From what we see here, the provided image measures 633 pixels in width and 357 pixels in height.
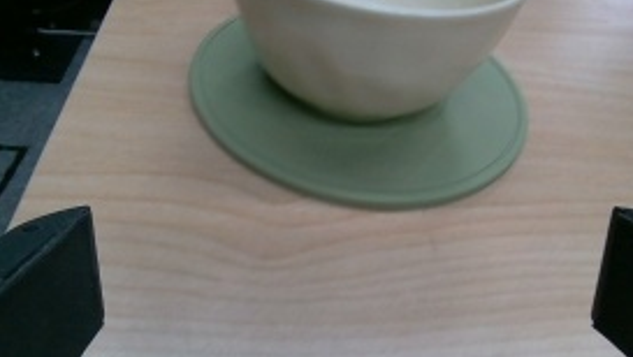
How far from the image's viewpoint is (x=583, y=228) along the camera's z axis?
0.649 ft

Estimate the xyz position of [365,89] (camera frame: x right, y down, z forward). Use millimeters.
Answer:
(18, -33, 187)

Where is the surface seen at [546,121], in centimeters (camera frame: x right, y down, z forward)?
(10.9, -2.7, 24.3)

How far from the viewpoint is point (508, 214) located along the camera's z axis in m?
0.198

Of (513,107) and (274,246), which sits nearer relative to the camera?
(274,246)

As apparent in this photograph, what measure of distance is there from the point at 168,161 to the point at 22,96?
114.8 cm

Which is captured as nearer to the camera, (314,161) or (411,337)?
(411,337)

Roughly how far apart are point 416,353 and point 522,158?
0.362 feet

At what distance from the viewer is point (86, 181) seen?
0.184 meters

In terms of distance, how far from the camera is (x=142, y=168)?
0.193m

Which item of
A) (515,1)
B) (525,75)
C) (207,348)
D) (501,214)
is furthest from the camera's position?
(525,75)

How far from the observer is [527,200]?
0.204 metres

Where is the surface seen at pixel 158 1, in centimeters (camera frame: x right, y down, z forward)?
(-8.8, -9.9, 28.1)

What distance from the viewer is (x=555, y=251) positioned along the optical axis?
0.187 meters

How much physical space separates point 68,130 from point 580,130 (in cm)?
22.9

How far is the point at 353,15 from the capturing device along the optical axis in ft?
0.521

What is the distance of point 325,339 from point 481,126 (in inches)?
5.00

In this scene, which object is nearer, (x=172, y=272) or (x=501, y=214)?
(x=172, y=272)

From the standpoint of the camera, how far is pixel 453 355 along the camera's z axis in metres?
0.154

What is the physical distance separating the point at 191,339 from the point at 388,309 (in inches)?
2.47

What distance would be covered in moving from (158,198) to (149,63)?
0.283 ft

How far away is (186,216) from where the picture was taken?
17.9 centimetres

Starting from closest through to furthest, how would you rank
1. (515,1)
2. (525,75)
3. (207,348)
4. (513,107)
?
(207,348) → (515,1) → (513,107) → (525,75)
